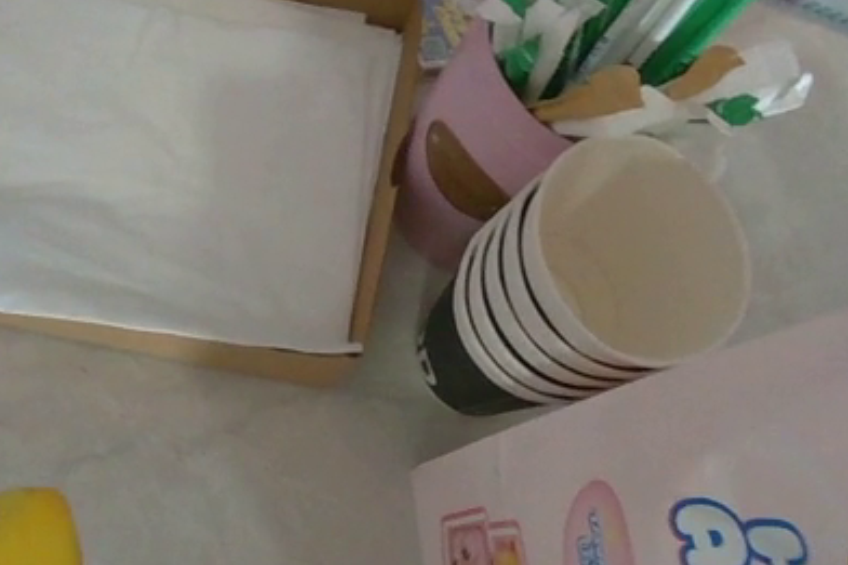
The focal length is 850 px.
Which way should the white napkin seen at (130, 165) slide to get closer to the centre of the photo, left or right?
right
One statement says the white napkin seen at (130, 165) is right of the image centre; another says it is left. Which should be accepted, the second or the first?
the second
